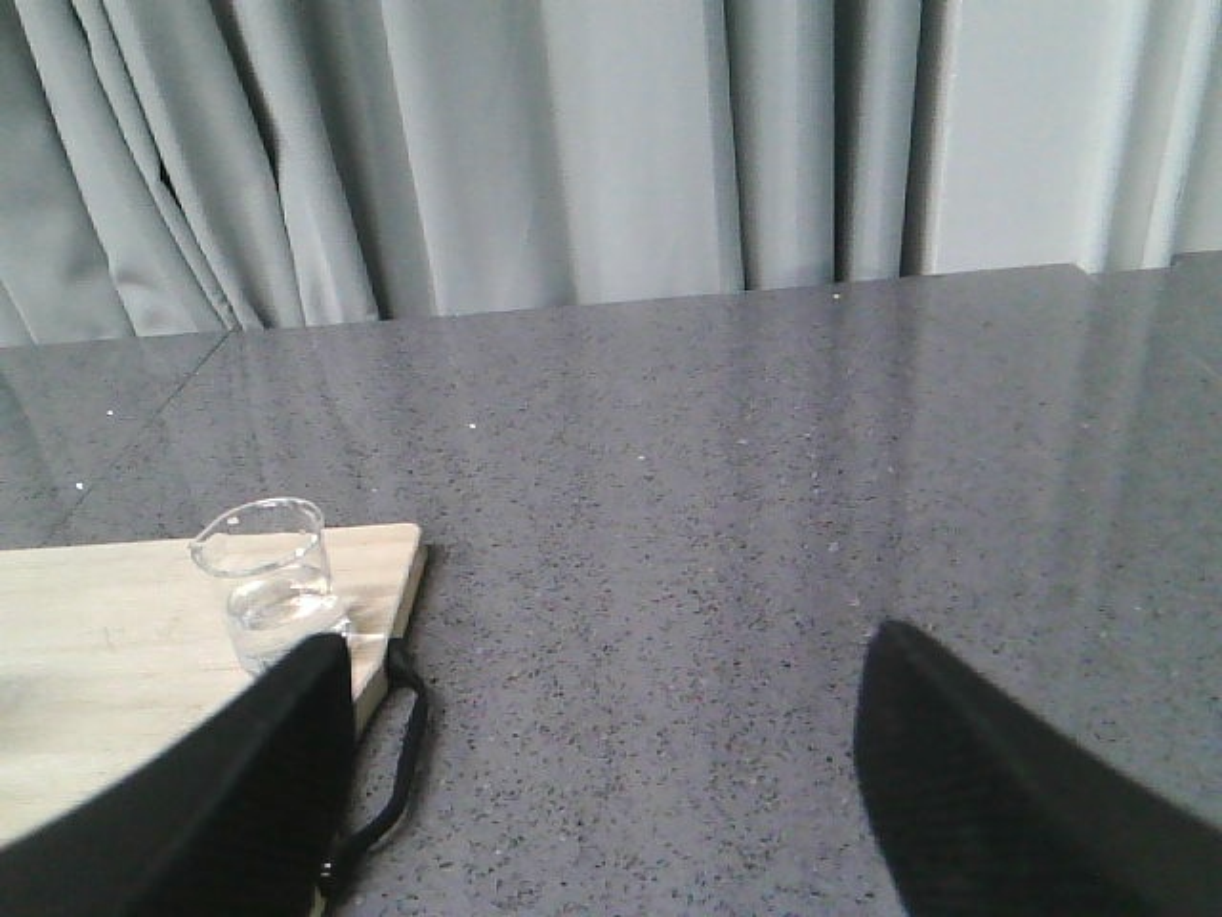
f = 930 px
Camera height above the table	278 millimetres
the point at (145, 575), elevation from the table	17 millimetres
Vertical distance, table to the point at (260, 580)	67 millimetres
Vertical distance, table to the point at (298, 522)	73 millimetres
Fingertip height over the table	192 millimetres
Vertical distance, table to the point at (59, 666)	18 millimetres
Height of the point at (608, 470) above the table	0 millimetres
